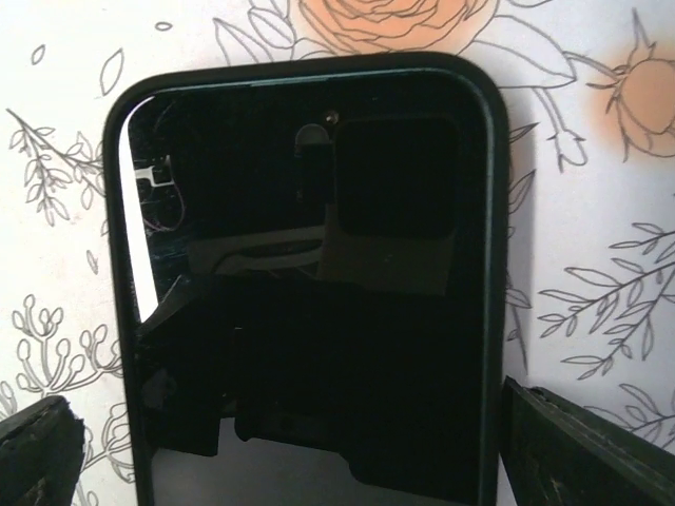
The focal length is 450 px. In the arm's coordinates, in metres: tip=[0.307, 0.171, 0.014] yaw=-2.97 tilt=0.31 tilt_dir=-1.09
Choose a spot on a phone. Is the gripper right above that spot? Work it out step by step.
Phone: at (306, 174)
Going straight down, the gripper lands at: (298, 413)
Error right in the image ~ 0.003 m
Error up in the image ~ 0.050 m
Image right, in the arm's axes = (cos(yaw), sin(yaw)) = (cos(-2.97), sin(-2.97)) = (-0.985, -0.171)
Image up, in the arm's axes = (-sin(yaw), cos(yaw)) = (0.171, -0.985)
Move = error right * image right + error up * image up = 0.003 * (-0.985, -0.171) + 0.050 * (0.171, -0.985) = (0.006, -0.050) m
Goal = tip + move = (0.307, 0.171) + (0.006, -0.050) = (0.313, 0.121) m
Length of the move = sqrt(0.006**2 + (-0.050)**2) = 0.050 m
Lined up (within 0.02 m)? 0.050 >= 0.02, so no
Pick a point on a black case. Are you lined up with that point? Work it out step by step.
Black case: at (399, 62)
Going straight down, the gripper lands at: (298, 413)
Error right in the image ~ 0.019 m
Error up in the image ~ 0.070 m
Image right, in the arm's axes = (cos(yaw), sin(yaw)) = (cos(-2.97), sin(-2.97)) = (-0.985, -0.171)
Image up, in the arm's axes = (-sin(yaw), cos(yaw)) = (0.171, -0.985)
Move = error right * image right + error up * image up = 0.019 * (-0.985, -0.171) + 0.070 * (0.171, -0.985) = (-0.007, -0.072) m
Goal = tip + move = (0.307, 0.171) + (-0.007, -0.072) = (0.300, 0.099) m
Length of the move = sqrt((-0.007)**2 + (-0.072)**2) = 0.072 m
Lined up (within 0.02 m)? 0.072 >= 0.02, so no
